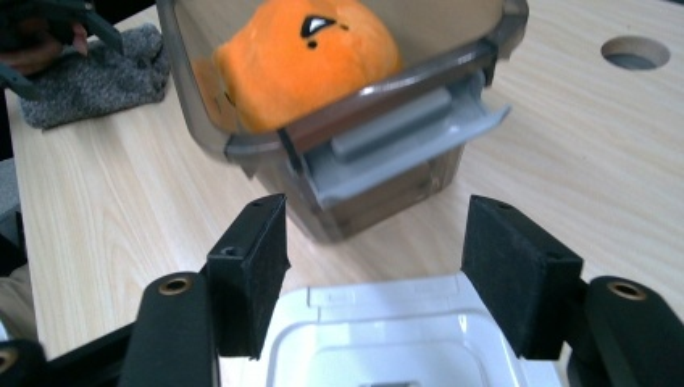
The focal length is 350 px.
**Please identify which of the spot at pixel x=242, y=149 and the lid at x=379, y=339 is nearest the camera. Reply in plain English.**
The spot at pixel x=242, y=149.

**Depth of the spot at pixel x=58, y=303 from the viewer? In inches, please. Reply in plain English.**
10.5 inches.

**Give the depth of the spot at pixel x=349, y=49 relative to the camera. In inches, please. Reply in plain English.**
Looks like 8.3 inches.

